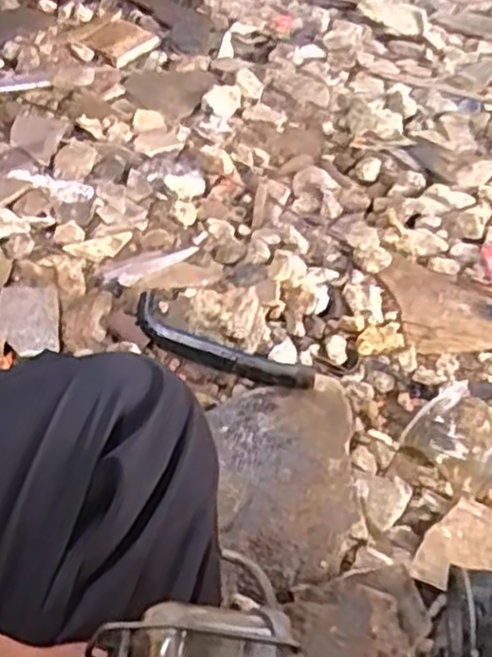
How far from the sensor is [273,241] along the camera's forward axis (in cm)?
95.6

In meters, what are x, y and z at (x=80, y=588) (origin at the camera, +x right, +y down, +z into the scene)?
(-0.089, 0.138, 0.410)

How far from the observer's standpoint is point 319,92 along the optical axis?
1202 mm

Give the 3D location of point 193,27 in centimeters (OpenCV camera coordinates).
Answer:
(-9.3, -54.4, 131.4)

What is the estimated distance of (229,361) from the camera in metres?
0.796

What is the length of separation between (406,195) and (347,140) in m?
0.172

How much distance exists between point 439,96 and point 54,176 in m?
0.664

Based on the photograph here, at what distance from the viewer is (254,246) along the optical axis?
0.949 metres

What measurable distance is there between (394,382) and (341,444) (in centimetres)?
12.4

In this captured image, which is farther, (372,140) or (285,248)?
(372,140)

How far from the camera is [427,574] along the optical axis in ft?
2.188

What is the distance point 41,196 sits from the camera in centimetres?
95.5

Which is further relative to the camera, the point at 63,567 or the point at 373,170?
the point at 373,170

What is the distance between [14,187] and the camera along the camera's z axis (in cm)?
97.3

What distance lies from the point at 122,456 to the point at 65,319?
0.409m

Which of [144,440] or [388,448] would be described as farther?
[388,448]

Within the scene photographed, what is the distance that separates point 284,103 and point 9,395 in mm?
870

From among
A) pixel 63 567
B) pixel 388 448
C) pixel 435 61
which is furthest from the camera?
pixel 435 61

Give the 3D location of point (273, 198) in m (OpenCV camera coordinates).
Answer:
(0.037, -0.177, 1.020)

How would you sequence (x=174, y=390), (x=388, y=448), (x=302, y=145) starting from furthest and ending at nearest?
(x=302, y=145) → (x=388, y=448) → (x=174, y=390)

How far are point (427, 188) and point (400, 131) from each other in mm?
160

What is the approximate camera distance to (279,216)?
1.000 meters

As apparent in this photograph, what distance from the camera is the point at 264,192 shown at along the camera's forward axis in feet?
3.368
